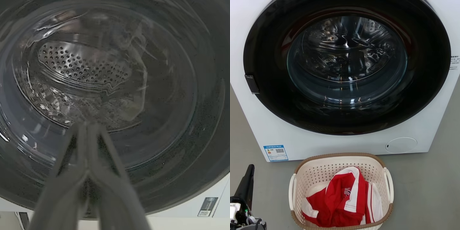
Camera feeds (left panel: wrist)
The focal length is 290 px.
Input: Judging by depth only, is the point at (171, 98) nearer to the viewer than the point at (35, 184)?
Output: yep
Input: What's the depth to the point at (182, 64)? (in centimetres) Tell me briefly.
Output: It's 41.1 centimeters away.
Input: Okay, the point at (215, 152) versus the point at (166, 29): which one's closer to the camera? Tell me briefly.
Output: The point at (166, 29).
